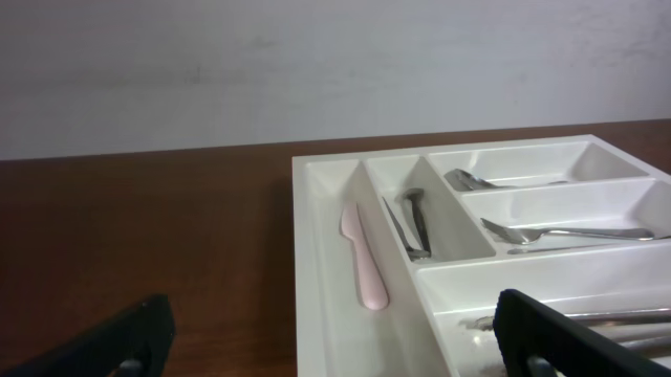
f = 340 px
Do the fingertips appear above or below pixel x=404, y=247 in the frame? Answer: below
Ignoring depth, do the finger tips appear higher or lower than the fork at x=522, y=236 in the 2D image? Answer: lower
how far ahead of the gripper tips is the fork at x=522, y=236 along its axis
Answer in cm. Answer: 24.3 centimeters
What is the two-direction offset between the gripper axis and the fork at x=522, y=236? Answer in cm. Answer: right 20.6 centimeters, then down 13.8 centimeters
